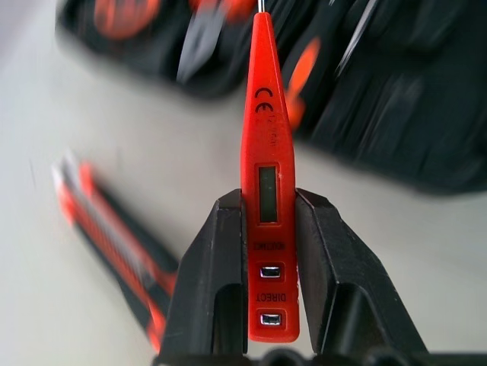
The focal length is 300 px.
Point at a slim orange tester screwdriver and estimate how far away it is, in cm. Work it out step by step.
Position in the image: (267, 184)
Opposite edges: (240, 172), (294, 170)
Apparent size = √((294 − 240)² + (172 − 170)²) = 54 px
True size ≈ 1.6 cm
Distance = focal length × true size / apparent size = 300 × 1.6 / 54 = 8.9 cm
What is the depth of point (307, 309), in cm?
7.6
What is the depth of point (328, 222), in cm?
7.6
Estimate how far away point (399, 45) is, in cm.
17.4
